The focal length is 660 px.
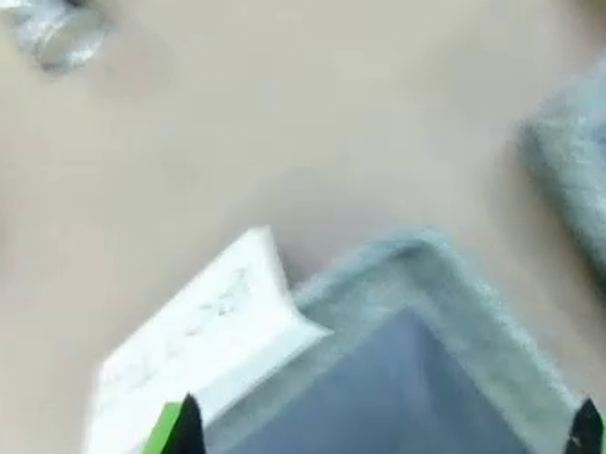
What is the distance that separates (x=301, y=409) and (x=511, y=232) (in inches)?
6.18

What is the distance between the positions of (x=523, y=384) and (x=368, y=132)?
16.5cm

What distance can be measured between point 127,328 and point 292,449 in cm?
12.4

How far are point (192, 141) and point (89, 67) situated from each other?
0.295ft

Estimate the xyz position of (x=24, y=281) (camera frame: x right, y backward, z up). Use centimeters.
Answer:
(-18.3, -40.3, -3.4)

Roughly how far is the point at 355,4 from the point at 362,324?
0.188 metres

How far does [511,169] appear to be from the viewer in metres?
0.359

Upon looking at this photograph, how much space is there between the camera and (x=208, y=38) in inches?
15.35

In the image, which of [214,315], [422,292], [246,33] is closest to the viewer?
[214,315]

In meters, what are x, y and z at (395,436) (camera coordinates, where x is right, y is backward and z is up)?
(0.052, -0.360, -0.120)

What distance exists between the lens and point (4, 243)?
1.335ft

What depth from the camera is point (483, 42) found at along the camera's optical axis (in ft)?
1.191

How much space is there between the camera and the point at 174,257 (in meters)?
0.388

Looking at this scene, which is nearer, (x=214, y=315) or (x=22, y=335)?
(x=214, y=315)

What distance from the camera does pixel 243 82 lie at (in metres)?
0.385

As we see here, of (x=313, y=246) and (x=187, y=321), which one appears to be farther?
(x=313, y=246)

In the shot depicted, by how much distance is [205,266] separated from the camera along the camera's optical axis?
15.13 inches

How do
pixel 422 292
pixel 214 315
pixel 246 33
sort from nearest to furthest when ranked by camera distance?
1. pixel 214 315
2. pixel 422 292
3. pixel 246 33

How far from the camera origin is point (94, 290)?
0.395 m

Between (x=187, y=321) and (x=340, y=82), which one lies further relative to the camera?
(x=340, y=82)

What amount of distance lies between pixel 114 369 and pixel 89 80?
0.600 ft

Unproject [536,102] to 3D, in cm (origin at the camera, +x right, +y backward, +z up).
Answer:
(13.3, -35.7, 7.3)

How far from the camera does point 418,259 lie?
34.0cm
